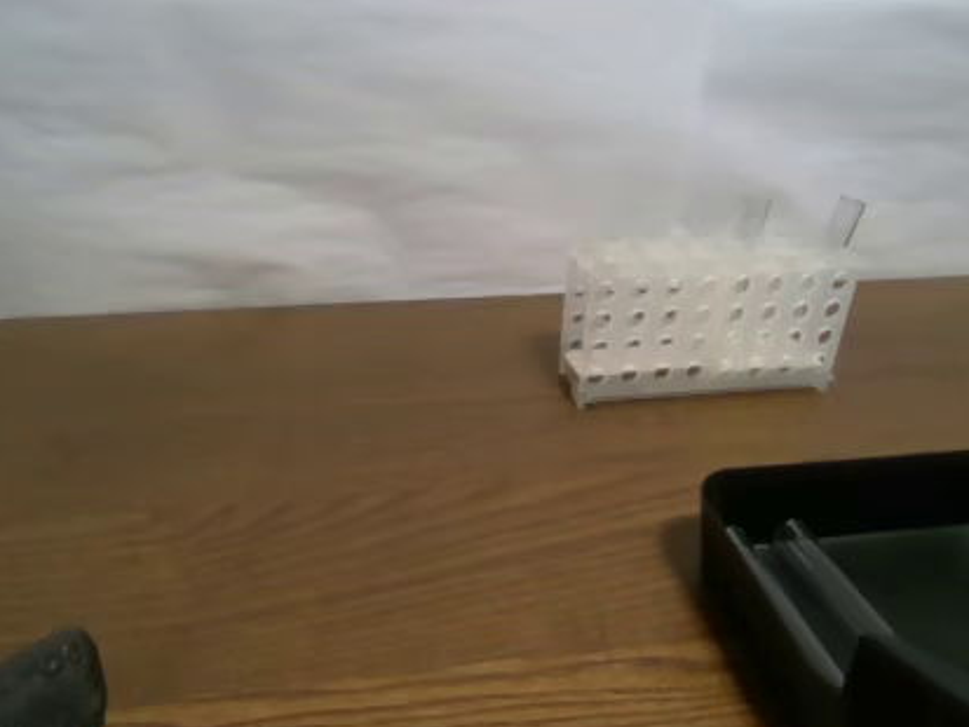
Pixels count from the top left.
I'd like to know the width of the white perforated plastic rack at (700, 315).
A gripper closing on the white perforated plastic rack at (700, 315) needs an opening of about 9.8 cm.
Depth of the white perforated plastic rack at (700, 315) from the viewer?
The white perforated plastic rack at (700, 315) appears at a camera distance of 47.0 cm.
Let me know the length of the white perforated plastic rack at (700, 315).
The longest side of the white perforated plastic rack at (700, 315) is approximately 18.4 cm.
